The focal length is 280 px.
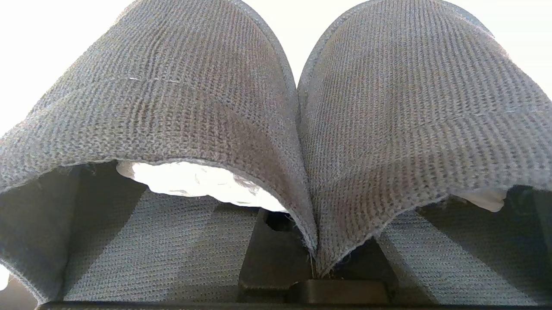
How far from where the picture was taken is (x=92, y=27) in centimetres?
46.7

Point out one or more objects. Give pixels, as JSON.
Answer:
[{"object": "slippers", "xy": [302, 129]}]

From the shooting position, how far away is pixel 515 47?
467mm
